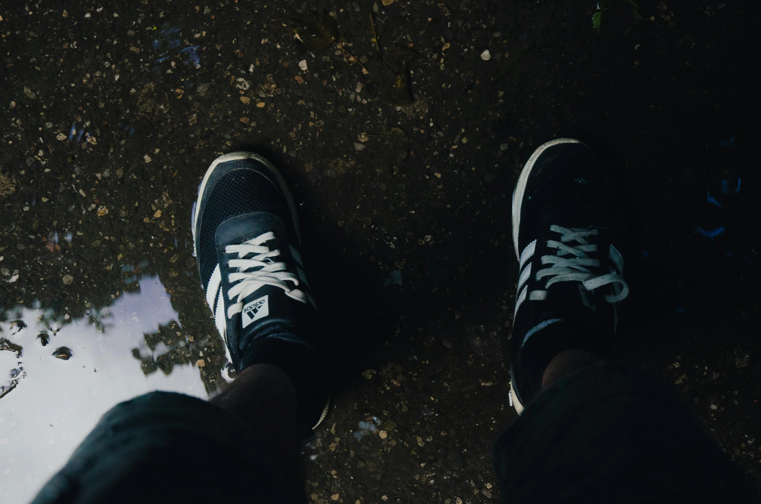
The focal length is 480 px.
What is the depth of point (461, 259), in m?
0.48
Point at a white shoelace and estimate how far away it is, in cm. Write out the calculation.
Position in the image: (580, 265)
Endpoints: (542, 256), (625, 281)
Apparent size = √((625 - 542)² + (281 - 256)²) = 87 px
Physical size ≈ 8.2 cm
Depth = focal length × physical size / apparent size = 480 × 8.2 / 87 = 45.2 cm
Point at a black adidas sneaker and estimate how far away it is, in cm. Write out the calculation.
Position in the image: (260, 276)
Endpoints: (221, 157), (310, 435)
Apparent size = √((310 - 221)² + (435 - 157)²) = 292 px
Physical size ≈ 28.8 cm
Depth = focal length × physical size / apparent size = 480 × 28.8 / 292 = 47.3 cm
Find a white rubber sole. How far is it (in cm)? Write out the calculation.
Position in the image: (524, 181)
Endpoints: (515, 256), (550, 140)
Apparent size = √((550 - 515)² + (256 - 140)²) = 121 px
Physical size ≈ 11.6 cm
Depth = focal length × physical size / apparent size = 480 × 11.6 / 121 = 46.0 cm
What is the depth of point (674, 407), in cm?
29.0
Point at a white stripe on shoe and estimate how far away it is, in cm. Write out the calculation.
Position in the image: (213, 288)
Endpoints: (211, 312), (218, 264)
Apparent size = √((218 - 211)² + (312 - 264)²) = 49 px
Physical size ≈ 4.8 cm
Depth = focal length × physical size / apparent size = 480 × 4.8 / 49 = 47.0 cm
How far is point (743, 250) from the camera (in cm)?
45.8
